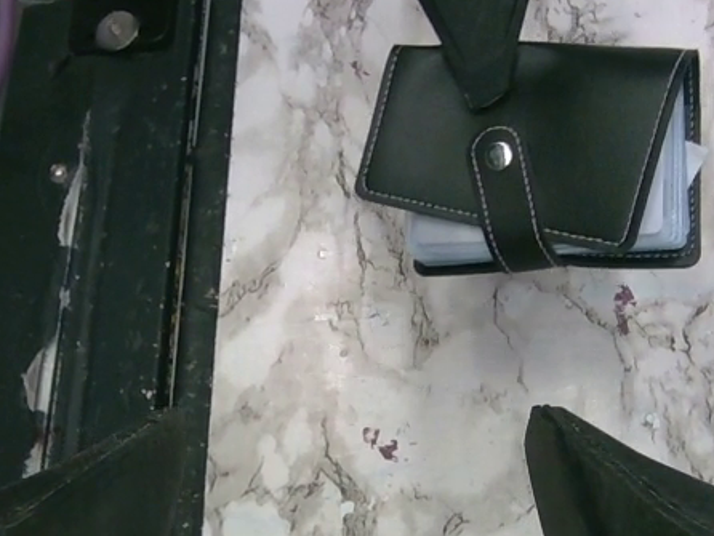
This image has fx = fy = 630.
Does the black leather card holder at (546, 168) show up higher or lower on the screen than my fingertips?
higher
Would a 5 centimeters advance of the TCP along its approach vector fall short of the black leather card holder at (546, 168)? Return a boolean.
true
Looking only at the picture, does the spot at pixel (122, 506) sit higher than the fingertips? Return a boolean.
false
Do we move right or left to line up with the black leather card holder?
right
